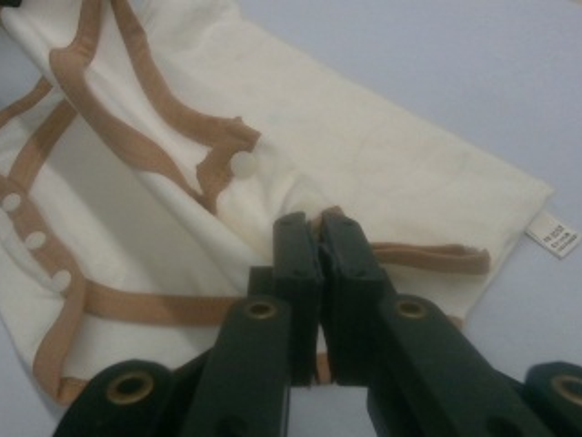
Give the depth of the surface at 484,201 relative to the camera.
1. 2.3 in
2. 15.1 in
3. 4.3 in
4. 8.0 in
4.

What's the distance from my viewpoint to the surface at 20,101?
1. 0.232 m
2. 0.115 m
1.

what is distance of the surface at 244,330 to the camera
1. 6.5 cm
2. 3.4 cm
1.

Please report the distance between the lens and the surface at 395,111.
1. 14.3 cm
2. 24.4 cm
2.

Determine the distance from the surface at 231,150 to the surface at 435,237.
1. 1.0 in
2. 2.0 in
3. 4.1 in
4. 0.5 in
3.

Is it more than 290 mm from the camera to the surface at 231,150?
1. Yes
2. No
2.

